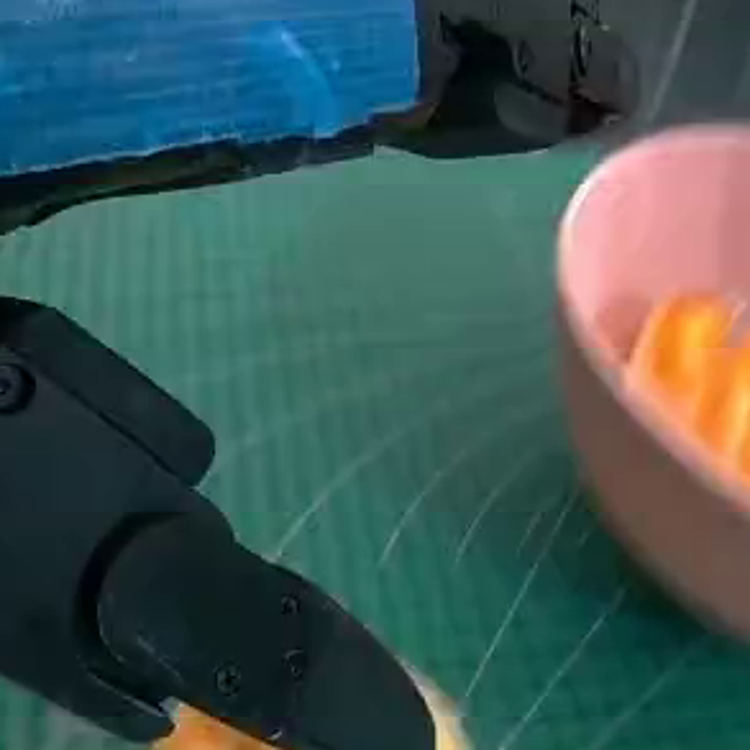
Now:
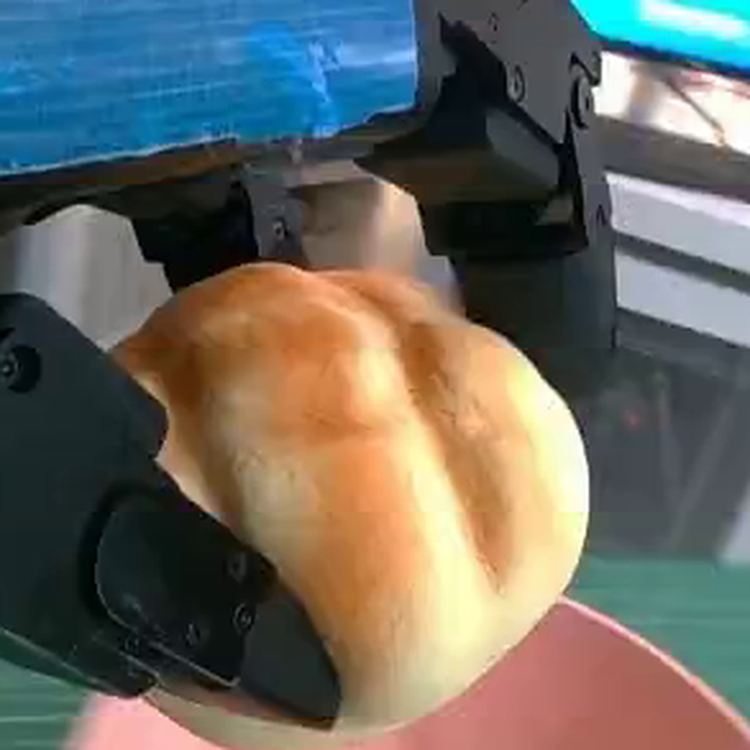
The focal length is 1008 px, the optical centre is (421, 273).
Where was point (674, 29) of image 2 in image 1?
out of view
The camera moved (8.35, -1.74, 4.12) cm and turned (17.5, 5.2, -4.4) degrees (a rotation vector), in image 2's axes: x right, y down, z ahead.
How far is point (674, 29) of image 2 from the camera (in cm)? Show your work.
Same point in image 1: out of view, so can't triangulate
Depth by eye ≈ 106.4 cm
